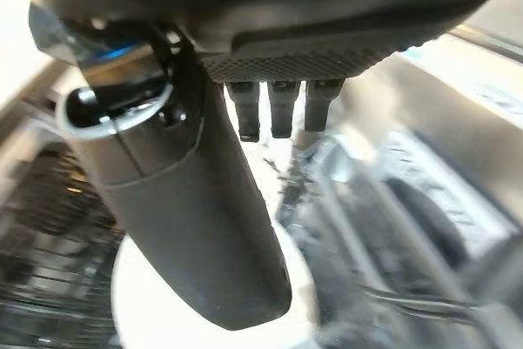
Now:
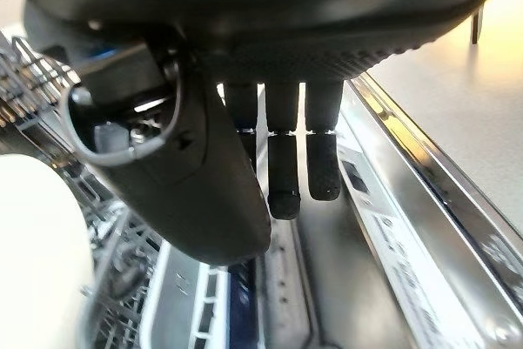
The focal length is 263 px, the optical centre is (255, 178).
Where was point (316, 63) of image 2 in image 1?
on the gripper
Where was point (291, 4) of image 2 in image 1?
on the gripper
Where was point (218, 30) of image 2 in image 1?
on the gripper
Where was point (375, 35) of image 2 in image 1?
on the gripper
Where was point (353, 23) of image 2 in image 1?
on the gripper
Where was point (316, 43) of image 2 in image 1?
on the gripper
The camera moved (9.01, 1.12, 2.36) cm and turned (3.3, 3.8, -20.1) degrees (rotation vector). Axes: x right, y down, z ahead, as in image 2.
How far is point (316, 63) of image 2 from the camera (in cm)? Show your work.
Same point in image 1: it moves with the camera, so can't triangulate
Estimated depth ≈ 6.8 cm
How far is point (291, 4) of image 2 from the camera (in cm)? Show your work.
Same point in image 1: it moves with the camera, so can't triangulate
Estimated depth ≈ 4.5 cm
